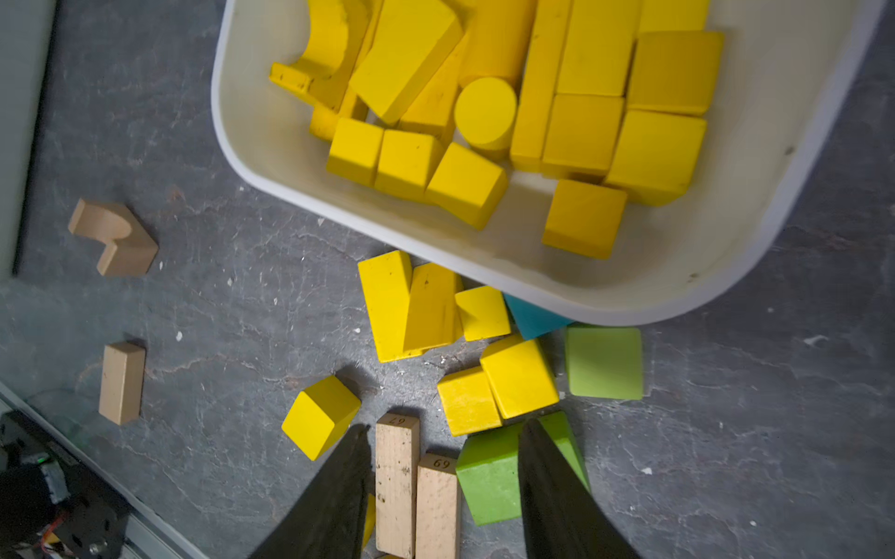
To be in line with the white bin at [688, 247], the fingertips should slide 9.8 cm to the right.
The approach-axis offset between the TCP and the yellow bar block at [604, 22] is 11.0 cm.
According to the wrist camera, the white bin at [688, 247] sits relative to the claw's center line at 4.0 cm up.
Relative to the gripper, the yellow bar block at [604, 22] is on the right.
Seen from the wrist camera, the yellow bar block at [604, 22] sits off the gripper axis vertically, at 11.8 cm up.
